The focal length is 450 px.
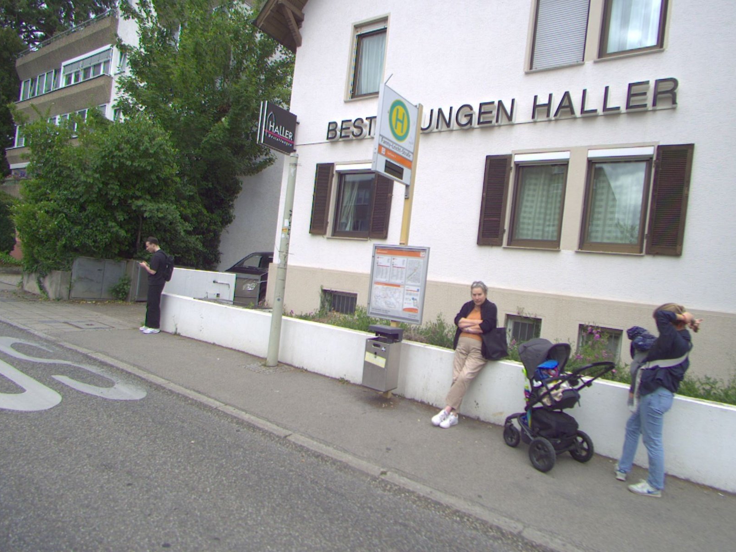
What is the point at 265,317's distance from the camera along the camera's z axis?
23.8ft

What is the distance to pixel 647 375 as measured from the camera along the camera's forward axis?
360 centimetres

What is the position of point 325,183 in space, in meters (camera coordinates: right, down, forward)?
(-0.97, -2.07, 10.74)

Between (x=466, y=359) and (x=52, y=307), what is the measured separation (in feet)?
33.3

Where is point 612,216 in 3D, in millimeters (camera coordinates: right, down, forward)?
(4146, -959, 7471)

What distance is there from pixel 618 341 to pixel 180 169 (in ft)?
43.0

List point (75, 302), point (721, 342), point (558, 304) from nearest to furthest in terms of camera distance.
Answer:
1. point (721, 342)
2. point (558, 304)
3. point (75, 302)

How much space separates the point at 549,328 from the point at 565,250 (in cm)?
129

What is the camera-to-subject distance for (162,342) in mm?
7867

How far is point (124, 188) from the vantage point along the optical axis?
1235 centimetres

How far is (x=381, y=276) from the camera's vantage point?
18.7 feet

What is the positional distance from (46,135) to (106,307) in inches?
170

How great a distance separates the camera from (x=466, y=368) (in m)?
4.94

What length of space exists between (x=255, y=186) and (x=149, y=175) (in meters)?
6.82

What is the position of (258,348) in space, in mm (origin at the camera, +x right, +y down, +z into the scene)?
(-1725, 1109, 7306)

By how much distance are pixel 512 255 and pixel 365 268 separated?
3265 millimetres

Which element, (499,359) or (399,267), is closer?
(499,359)

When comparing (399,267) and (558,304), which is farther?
(558,304)

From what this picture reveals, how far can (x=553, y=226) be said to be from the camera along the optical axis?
8.08 meters

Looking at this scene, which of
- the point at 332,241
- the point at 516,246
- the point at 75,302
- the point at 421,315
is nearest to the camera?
the point at 421,315

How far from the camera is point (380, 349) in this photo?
5.23 meters

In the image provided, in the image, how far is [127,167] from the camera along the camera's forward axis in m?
11.9

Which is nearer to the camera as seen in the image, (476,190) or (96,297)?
(476,190)
